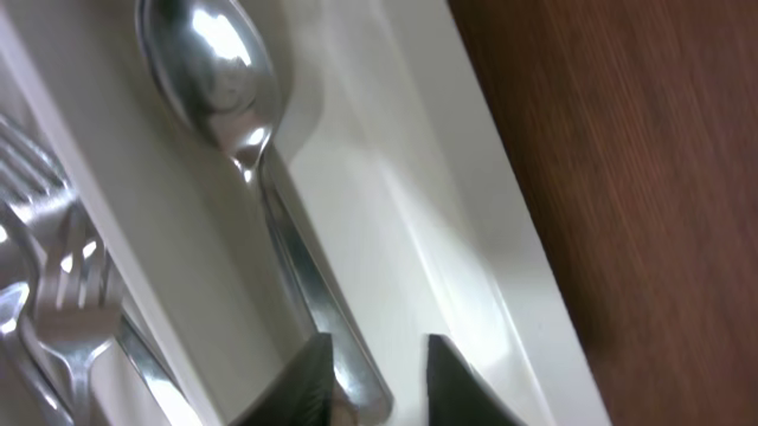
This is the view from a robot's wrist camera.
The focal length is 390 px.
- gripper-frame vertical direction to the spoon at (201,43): up
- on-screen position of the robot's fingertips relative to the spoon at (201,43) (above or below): below
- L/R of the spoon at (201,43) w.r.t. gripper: left
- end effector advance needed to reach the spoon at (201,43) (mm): 82
